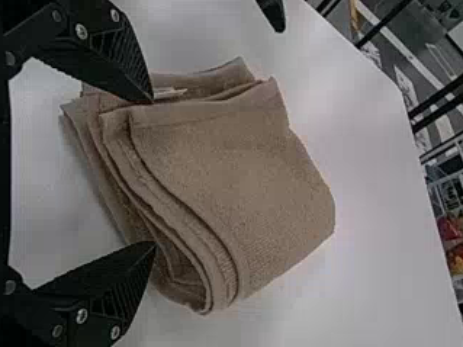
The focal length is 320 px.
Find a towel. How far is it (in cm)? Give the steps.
Pixel: (212, 189)
Opposite edges: (157, 76), (261, 287)
Size in the image = √((261 − 157)² + (287 − 76)²) = 235 px
Physical size ≈ 18.7 cm
Distance = focal length × physical size / size in the image = 320 × 18.7 / 235 = 25.5 cm
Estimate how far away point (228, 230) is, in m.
0.22
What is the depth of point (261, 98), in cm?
28.8
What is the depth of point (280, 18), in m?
0.34
